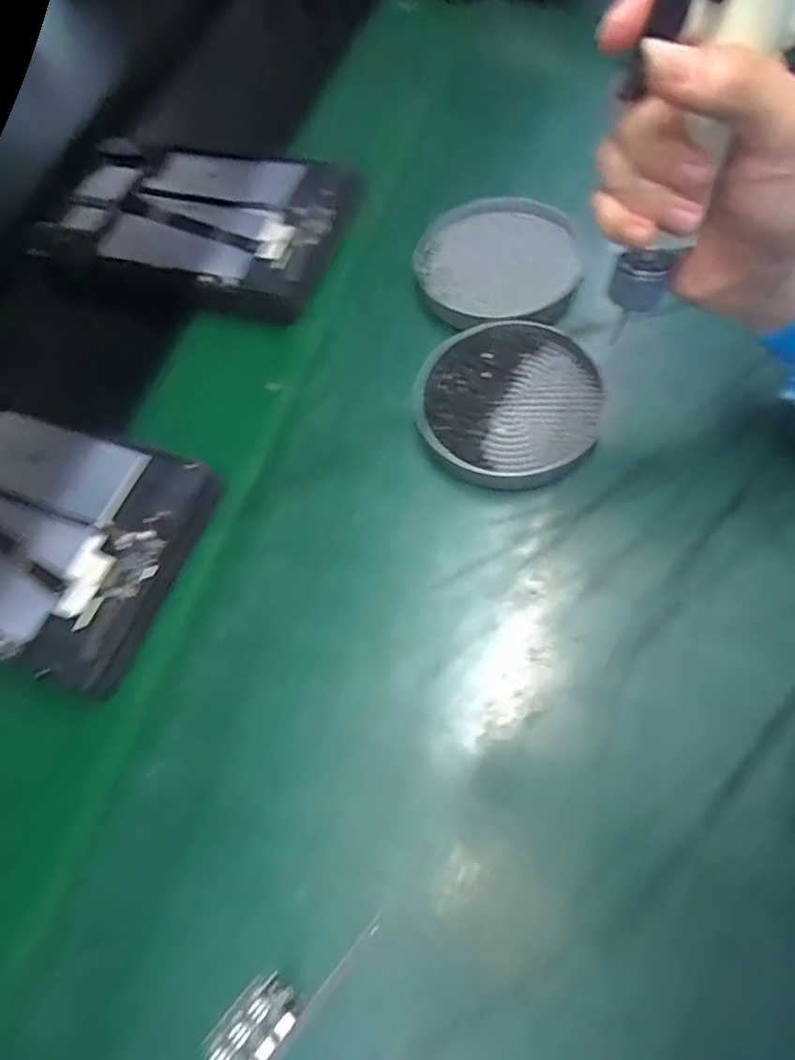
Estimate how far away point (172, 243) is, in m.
0.49
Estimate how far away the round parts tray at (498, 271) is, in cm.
43.2
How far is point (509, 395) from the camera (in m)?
0.37
